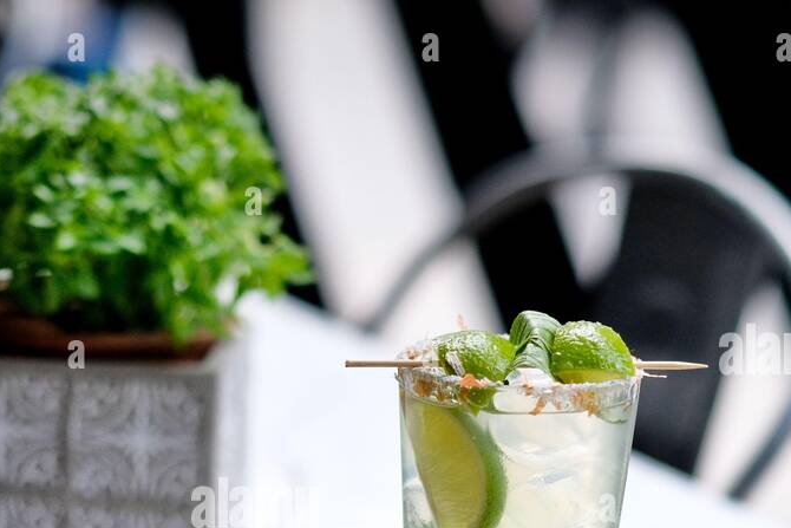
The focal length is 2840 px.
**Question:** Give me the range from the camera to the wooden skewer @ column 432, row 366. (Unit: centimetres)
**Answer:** Approximately 90.2 centimetres.

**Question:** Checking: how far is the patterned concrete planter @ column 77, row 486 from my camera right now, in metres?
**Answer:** Approximately 1.153 metres.

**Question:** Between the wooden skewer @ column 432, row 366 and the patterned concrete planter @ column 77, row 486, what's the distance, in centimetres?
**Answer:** Approximately 28.4 centimetres.

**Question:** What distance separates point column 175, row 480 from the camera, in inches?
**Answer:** Approximately 45.1 inches.

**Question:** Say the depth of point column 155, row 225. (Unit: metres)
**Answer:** Approximately 1.105 metres.

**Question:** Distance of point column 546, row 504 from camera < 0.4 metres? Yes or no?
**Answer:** No.

